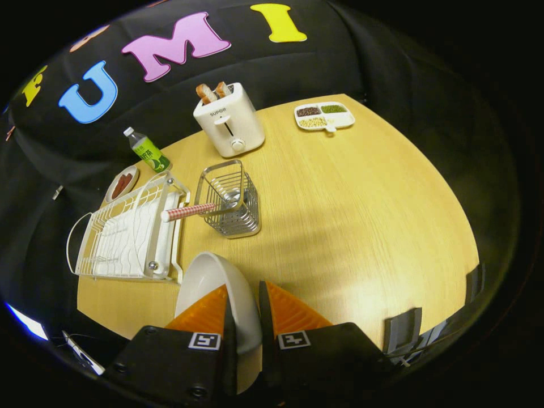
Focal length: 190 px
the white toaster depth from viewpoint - 0.350m
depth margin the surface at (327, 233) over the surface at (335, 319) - 0.080m
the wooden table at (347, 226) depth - 0.262m
